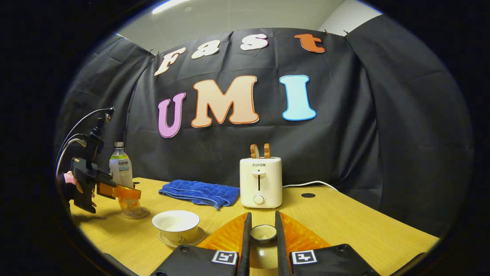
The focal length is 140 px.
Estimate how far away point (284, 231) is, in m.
0.10
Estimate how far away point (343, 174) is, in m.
0.64
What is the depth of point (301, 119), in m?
0.69
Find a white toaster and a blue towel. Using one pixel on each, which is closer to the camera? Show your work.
White toaster: at (259, 170), depth ~ 40.8 cm
Blue towel: at (218, 196), depth ~ 47.2 cm
Comparison: 40.8 < 47.2
Answer: white toaster
